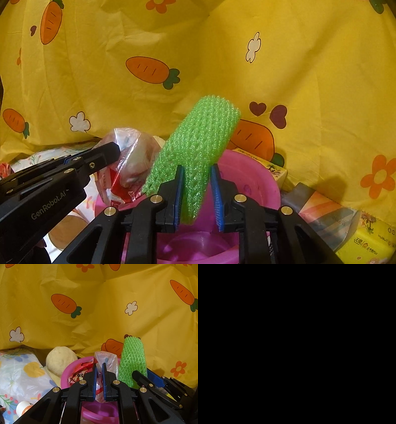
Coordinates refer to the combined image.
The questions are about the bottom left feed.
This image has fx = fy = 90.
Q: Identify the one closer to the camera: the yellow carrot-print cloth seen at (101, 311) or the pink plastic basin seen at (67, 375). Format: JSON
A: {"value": "pink plastic basin"}
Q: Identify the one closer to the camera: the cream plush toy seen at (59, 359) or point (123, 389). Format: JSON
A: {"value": "point (123, 389)"}
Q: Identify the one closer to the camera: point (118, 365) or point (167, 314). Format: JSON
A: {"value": "point (118, 365)"}
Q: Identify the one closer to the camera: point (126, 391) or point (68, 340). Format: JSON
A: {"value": "point (126, 391)"}
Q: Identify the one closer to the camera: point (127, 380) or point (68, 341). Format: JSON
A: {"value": "point (127, 380)"}
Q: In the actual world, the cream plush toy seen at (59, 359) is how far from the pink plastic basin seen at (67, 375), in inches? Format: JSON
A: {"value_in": 5.0}
